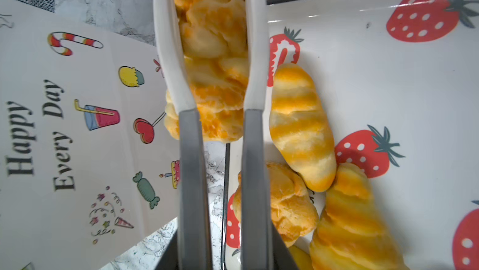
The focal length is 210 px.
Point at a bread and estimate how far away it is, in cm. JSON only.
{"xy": [302, 136], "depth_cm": 20.8}
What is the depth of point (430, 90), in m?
0.190
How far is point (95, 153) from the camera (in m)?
0.188
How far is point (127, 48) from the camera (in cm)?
24.9
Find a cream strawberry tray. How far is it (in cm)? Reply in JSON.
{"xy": [414, 52], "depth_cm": 19.5}
